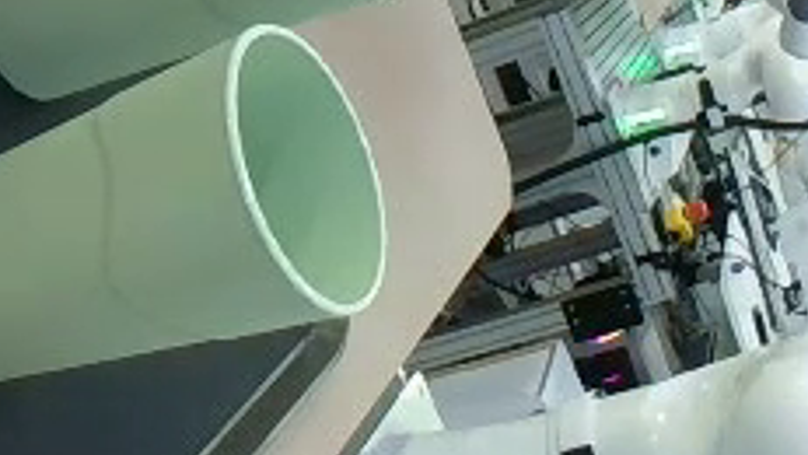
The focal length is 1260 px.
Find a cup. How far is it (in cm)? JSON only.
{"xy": [211, 208], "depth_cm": 32.0}
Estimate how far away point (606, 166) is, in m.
2.34
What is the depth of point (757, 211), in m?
2.41
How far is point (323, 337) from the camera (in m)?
0.65
